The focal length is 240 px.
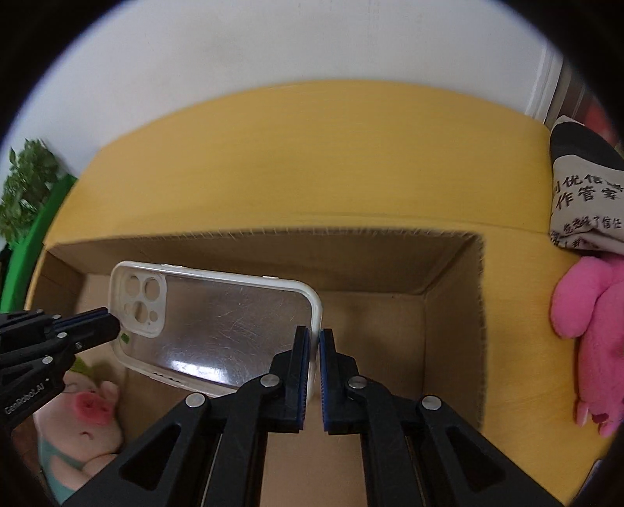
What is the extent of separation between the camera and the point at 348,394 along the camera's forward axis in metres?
0.076

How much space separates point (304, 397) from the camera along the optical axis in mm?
77

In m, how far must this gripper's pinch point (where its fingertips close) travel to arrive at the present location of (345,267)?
0.045

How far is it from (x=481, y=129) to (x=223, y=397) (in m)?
0.462

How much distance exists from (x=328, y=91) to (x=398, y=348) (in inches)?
17.12

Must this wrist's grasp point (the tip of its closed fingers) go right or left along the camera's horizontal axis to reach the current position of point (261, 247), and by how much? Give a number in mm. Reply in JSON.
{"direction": "left", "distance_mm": 31}

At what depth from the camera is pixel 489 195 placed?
209 millimetres

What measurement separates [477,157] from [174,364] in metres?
0.392

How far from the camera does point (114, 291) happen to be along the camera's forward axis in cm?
13.0

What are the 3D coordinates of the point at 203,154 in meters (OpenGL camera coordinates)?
(-0.167, 0.176, -0.305)

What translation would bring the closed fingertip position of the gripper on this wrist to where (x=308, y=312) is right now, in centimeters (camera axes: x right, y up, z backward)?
(-0.4, 1.2, -0.7)

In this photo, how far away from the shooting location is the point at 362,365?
15.1 cm

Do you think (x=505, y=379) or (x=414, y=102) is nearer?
(x=505, y=379)

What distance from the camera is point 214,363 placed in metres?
0.131

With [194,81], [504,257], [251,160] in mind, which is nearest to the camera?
[504,257]

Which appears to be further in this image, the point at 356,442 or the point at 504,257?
the point at 504,257

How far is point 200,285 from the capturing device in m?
0.149

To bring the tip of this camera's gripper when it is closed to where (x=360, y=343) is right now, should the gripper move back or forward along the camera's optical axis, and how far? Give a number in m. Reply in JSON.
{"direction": "forward", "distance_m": 0.029}

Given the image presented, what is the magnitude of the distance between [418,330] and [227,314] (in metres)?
0.130

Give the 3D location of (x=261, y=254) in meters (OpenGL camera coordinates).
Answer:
(-0.031, 0.010, -0.141)

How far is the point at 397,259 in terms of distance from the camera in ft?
0.430

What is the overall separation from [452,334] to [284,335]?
94 millimetres

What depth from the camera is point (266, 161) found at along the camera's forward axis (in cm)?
26.9

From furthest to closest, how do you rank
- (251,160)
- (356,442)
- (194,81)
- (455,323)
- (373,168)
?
(194,81) → (251,160) → (373,168) → (356,442) → (455,323)

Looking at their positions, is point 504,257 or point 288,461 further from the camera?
point 504,257

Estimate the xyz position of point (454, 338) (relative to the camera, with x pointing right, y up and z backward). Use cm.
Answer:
(7.2, -3.5, -10.5)

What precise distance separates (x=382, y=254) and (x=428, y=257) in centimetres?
2.7
